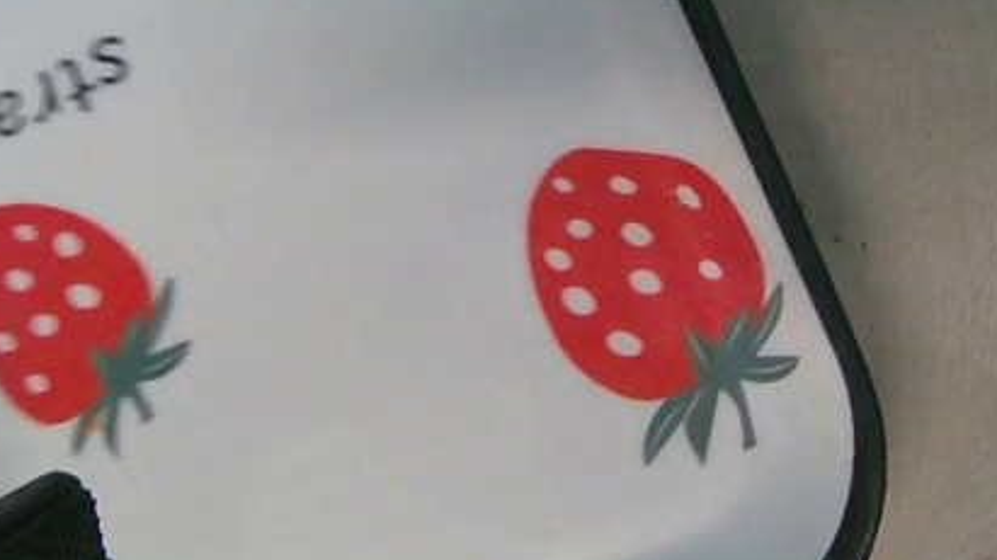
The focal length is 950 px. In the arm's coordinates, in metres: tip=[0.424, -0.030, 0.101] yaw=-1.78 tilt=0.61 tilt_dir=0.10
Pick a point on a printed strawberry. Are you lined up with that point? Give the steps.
Printed strawberry: pixel (648, 270)
Going straight down, the gripper lands at: (657, 410)
Gap right in the picture ≈ -0.002 m
Gap up in the picture ≈ 0.027 m
Picture right, in the arm's axes = (cos(yaw), sin(yaw)) = (cos(-1.78), sin(-1.78)) = (-0.208, -0.978)
Picture up, in the arm's axes = (-sin(yaw), cos(yaw)) = (0.978, -0.208)
Move = gap right × picture right + gap up × picture up = -0.002 × (-0.208, -0.978) + 0.027 × (0.978, -0.208) = (0.027, -0.004) m
Target = tip + move = (0.424, -0.030) + (0.027, -0.004) = (0.451, -0.034) m
Distance to move = √(0.027² + (-0.004)²) = 0.027 m
Lined up (within 0.02 m)? 0.027 ≥ 0.02, so no
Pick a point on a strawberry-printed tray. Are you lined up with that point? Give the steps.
Strawberry-printed tray: pixel (270, 153)
Going straight down, the gripper lands at: (657, 410)
Gap right in the picture ≈ -0.083 m
Gap up in the picture ≈ 0.053 m
Picture right, in the arm's axes = (cos(yaw), sin(yaw)) = (cos(-1.78), sin(-1.78)) = (-0.208, -0.978)
Picture up, in the arm's axes = (-sin(yaw), cos(yaw)) = (0.978, -0.208)
Move = gap right × picture right + gap up × picture up = -0.083 × (-0.208, -0.978) + 0.053 × (0.978, -0.208) = (0.069, 0.070) m
Target = tip + move = (0.424, -0.030) + (0.069, 0.070) = (0.493, 0.040) m
Distance to move = √(0.069² + 0.070²) = 0.098 m
Lined up (within 0.02 m)? 0.098 ≥ 0.02, so no
